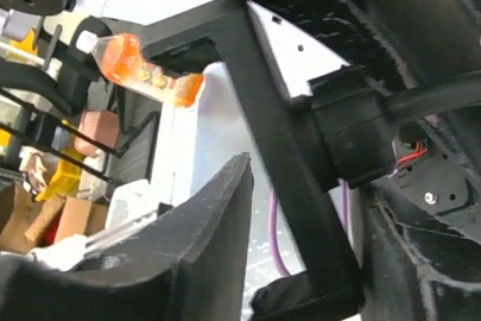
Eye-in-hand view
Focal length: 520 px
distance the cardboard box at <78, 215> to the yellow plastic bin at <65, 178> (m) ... 0.24
